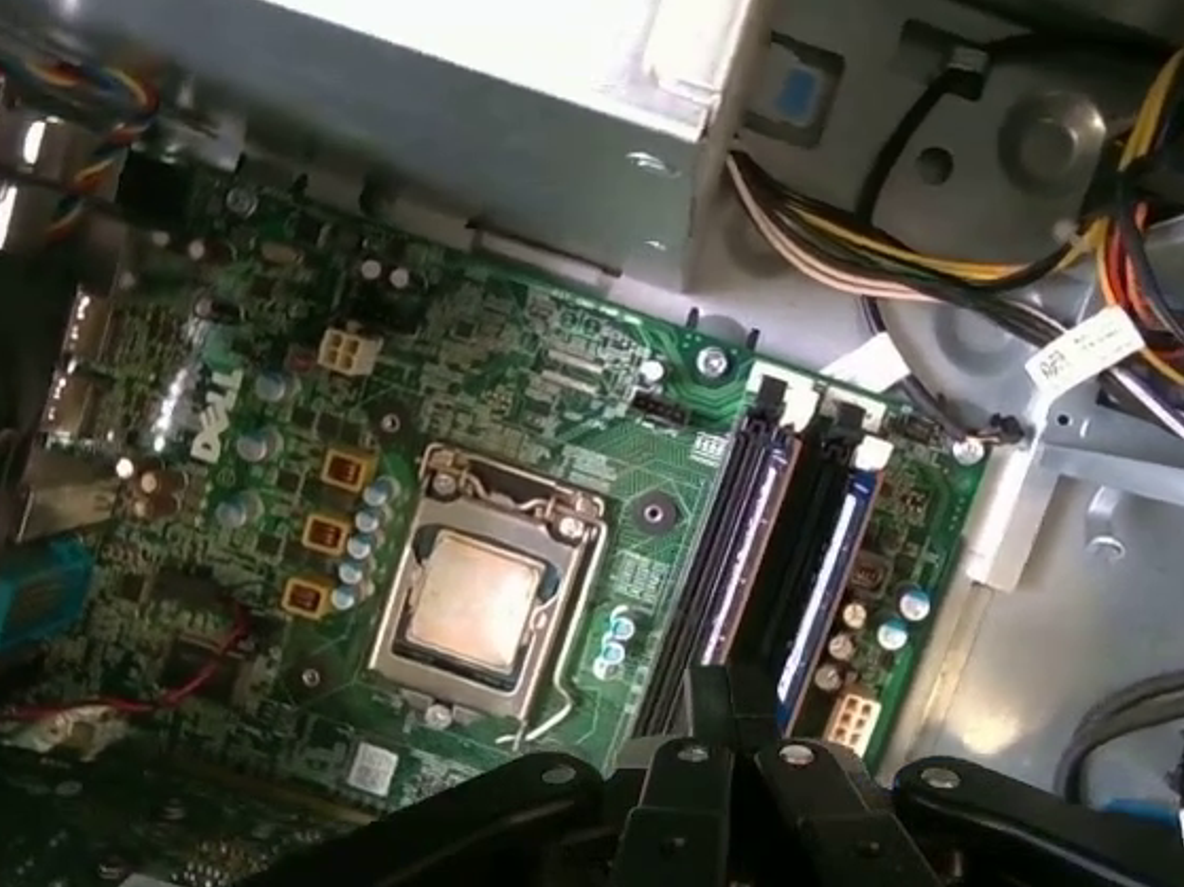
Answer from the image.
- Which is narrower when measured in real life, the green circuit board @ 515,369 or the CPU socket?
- The CPU socket
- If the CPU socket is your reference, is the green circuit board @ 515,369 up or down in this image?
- Up
